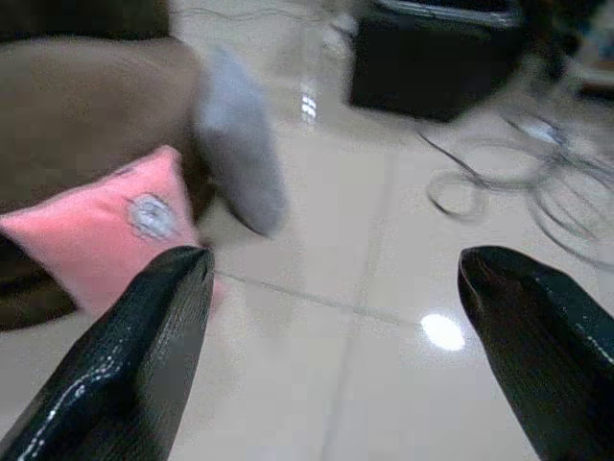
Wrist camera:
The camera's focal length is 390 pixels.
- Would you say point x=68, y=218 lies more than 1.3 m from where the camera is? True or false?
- False
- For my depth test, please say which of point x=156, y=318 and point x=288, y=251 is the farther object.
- Point x=288, y=251
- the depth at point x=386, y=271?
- 0.954 m
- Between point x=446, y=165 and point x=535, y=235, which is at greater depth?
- Point x=446, y=165
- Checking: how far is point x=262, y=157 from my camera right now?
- 0.806 m
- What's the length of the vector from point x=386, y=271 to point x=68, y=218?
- 0.677 m
